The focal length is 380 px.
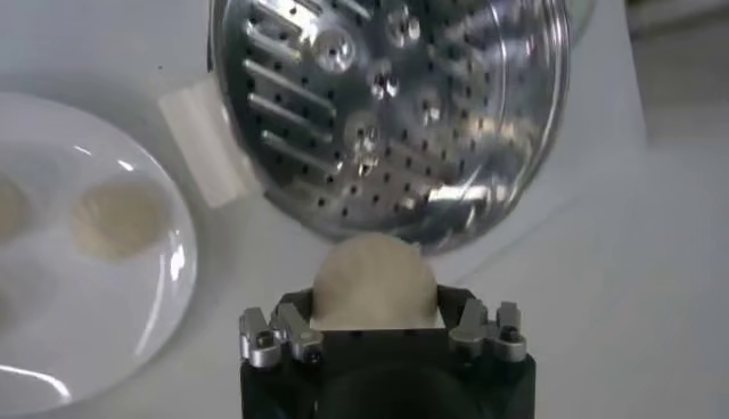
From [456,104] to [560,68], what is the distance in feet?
0.310

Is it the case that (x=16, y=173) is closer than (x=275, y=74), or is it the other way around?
(x=275, y=74)

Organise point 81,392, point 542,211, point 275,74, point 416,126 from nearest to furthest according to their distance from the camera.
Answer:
point 275,74
point 416,126
point 81,392
point 542,211

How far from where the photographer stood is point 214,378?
48.1 cm

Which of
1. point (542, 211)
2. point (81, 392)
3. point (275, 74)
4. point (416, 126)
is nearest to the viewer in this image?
point (275, 74)

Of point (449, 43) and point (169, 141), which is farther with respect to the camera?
point (169, 141)

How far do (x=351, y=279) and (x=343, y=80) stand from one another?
185 millimetres

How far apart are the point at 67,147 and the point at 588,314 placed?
0.853 m

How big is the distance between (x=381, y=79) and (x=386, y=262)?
0.185 meters

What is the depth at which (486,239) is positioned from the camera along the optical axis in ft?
1.979

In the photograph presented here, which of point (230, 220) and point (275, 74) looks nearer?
point (275, 74)

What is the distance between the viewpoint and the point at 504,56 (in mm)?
373

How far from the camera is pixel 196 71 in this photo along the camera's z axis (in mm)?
424

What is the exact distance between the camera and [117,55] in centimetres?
39.4

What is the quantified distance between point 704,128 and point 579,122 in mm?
370

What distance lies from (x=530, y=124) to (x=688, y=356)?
918 millimetres

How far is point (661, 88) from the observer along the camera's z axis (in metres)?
0.715

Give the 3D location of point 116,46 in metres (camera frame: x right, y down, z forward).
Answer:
(-0.264, -0.176, 0.392)

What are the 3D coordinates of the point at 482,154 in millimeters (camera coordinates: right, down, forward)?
(117, -61, 387)

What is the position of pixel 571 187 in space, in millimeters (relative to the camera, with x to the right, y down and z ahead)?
(352, -46, 653)

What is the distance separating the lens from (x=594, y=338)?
74.8 centimetres

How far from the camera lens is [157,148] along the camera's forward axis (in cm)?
41.9

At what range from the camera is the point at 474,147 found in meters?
0.386
